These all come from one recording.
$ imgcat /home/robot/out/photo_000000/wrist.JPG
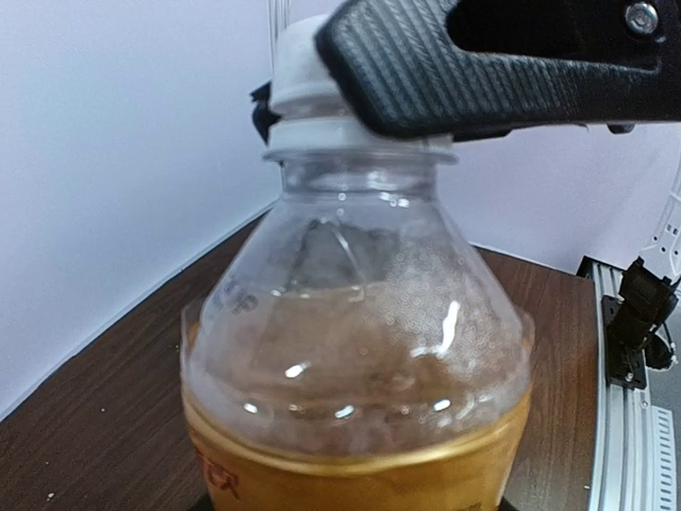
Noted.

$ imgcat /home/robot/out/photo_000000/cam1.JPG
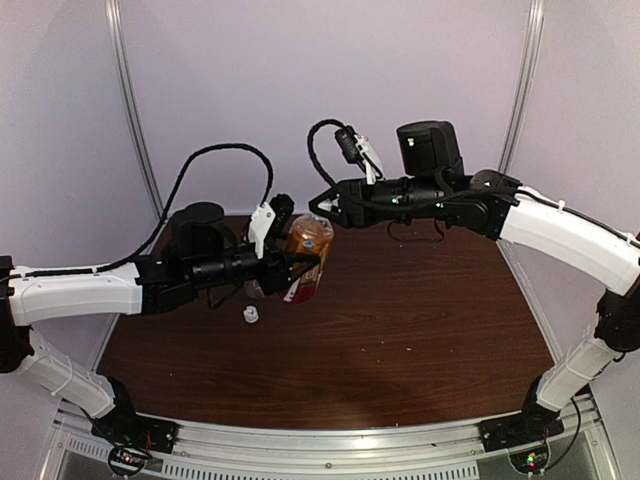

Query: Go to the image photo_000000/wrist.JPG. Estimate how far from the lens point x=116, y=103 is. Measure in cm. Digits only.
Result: 43.0
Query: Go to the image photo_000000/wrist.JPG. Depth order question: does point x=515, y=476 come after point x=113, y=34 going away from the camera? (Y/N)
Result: N
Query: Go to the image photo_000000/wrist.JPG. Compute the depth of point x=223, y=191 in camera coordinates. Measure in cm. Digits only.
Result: 69.7
